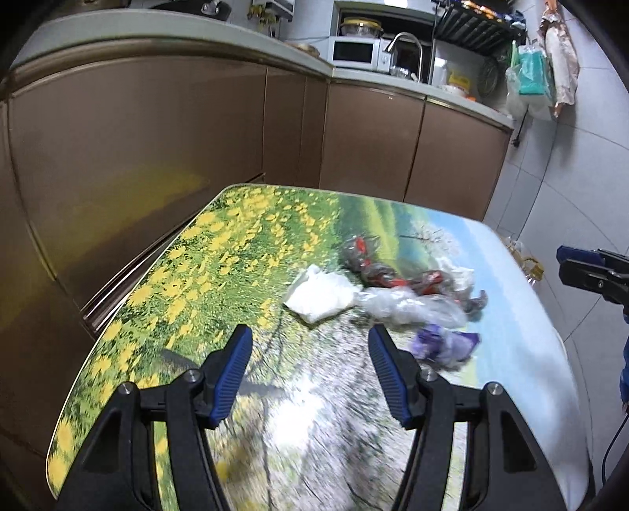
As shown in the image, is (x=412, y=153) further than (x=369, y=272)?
Yes

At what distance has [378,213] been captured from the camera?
0.409 meters

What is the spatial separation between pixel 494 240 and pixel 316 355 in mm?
435

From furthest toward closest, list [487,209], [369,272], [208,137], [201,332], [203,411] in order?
[487,209] > [208,137] > [369,272] > [201,332] > [203,411]

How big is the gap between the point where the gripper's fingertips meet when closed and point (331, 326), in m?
0.097

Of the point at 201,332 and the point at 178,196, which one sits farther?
the point at 178,196

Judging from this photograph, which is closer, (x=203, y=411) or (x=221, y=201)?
(x=203, y=411)

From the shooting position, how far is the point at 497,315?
238mm

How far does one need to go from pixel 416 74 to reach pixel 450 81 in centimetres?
22.9

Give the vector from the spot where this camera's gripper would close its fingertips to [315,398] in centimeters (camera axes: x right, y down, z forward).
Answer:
(0.4, 6.8, 3.5)

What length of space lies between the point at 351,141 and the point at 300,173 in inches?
13.32

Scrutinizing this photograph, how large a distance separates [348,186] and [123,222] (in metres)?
1.091

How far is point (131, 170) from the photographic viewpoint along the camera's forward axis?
0.815 feet

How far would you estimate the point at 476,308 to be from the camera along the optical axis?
226mm

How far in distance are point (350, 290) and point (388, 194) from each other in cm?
103.3

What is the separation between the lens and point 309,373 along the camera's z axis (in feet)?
0.600

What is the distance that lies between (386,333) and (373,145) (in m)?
1.122

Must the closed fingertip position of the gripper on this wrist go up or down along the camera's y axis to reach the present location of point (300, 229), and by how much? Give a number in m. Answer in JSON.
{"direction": "up", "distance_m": 0.086}

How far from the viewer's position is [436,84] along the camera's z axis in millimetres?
1069

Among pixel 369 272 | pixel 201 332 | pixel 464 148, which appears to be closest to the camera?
pixel 201 332

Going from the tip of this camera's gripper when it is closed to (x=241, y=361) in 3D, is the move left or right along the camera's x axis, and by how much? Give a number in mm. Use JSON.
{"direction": "left", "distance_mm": 30}

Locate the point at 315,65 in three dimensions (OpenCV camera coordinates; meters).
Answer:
(0.015, -0.736, 0.671)

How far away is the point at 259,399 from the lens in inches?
6.31

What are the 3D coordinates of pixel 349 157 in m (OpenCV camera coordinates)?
(0.187, -0.526, 1.095)

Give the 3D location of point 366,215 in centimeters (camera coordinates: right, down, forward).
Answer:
(9.4, -8.4, 40.0)

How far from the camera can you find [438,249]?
33.8cm

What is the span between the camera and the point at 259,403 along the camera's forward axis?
158mm
